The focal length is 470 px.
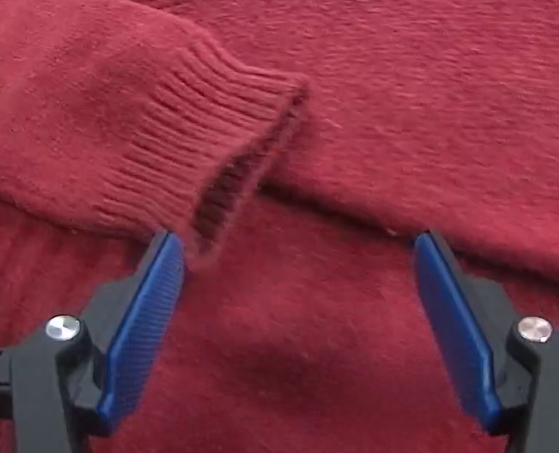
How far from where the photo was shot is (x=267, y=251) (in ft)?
0.51

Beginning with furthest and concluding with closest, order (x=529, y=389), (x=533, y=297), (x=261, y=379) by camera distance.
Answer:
(x=261, y=379) → (x=533, y=297) → (x=529, y=389)

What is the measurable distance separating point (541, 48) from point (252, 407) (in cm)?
15.2

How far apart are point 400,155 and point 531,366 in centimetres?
8.8

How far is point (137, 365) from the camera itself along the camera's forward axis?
0.09 meters

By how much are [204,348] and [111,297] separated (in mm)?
64

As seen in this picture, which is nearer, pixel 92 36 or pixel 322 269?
pixel 322 269

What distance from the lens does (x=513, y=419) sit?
0.07m

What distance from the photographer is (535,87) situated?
13.0cm

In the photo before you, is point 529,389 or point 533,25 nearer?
point 529,389

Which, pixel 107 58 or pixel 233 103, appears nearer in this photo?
pixel 233 103

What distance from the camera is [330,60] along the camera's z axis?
0.530 ft

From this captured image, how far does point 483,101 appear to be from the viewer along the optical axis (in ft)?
0.45

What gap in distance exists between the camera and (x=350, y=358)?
13.7 cm

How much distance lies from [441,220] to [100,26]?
0.18 m

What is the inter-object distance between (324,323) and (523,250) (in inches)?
2.48

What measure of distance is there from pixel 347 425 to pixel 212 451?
0.05m

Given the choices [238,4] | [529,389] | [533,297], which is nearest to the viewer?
[529,389]

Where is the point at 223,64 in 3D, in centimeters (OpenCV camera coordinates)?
(-2.2, -6.2, 17.2)

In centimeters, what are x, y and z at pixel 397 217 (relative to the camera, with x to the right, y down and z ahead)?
(3.6, -0.2, 14.0)

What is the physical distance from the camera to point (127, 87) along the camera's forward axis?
18.7 cm

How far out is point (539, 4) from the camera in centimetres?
13.0

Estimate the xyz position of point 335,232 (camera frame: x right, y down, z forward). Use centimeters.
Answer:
(1.8, 0.2, 15.0)
